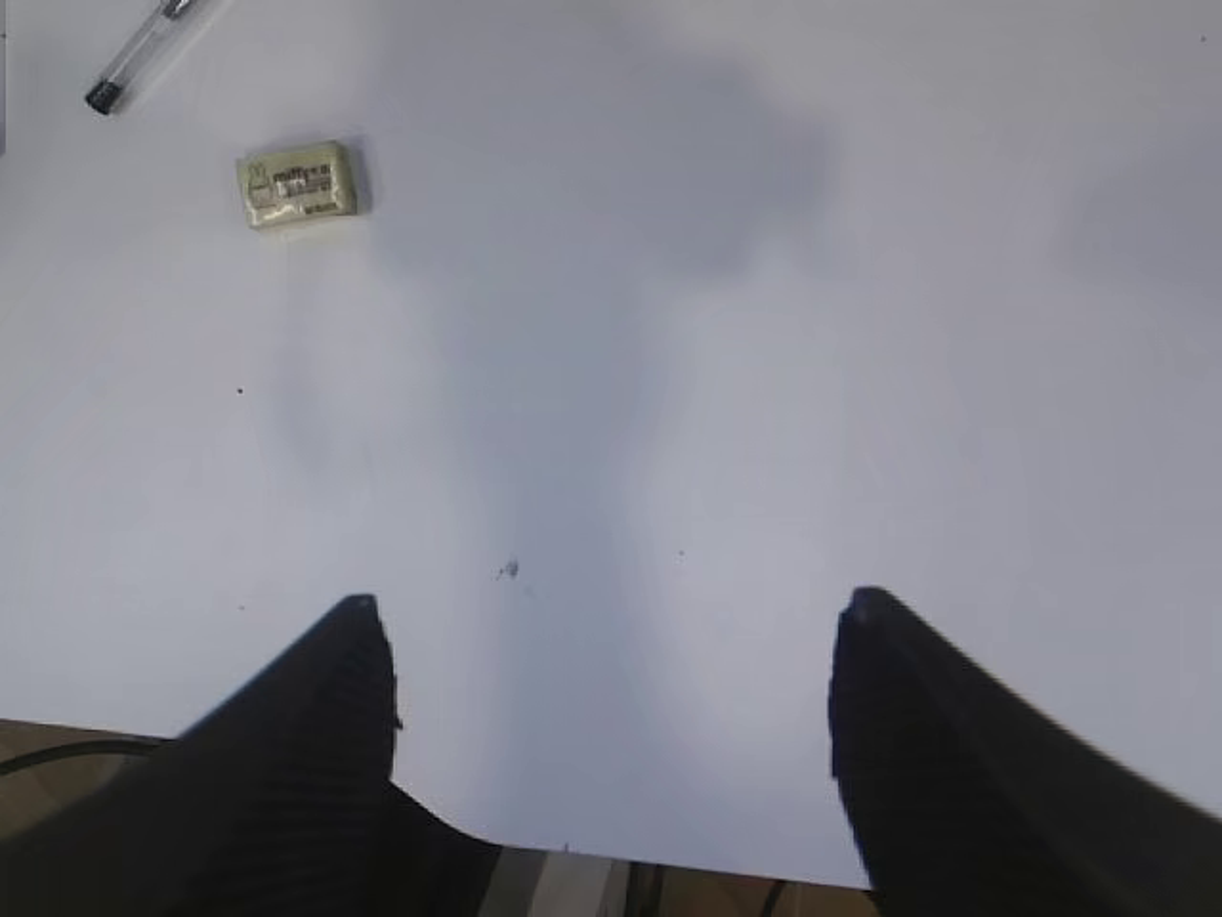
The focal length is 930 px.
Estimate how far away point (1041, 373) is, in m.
0.287
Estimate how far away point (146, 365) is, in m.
0.314
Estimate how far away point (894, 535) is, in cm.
29.9
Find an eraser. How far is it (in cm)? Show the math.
Location: (296, 186)
Endpoints: (241, 193), (354, 175)
Apparent size = sqrt((354 - 241)^2 + (193 - 175)^2) = 114 px
Physical size: about 3.5 cm
Depth = focal length * physical size / apparent size = 930 * 3.5 / 114 = 28.6 cm
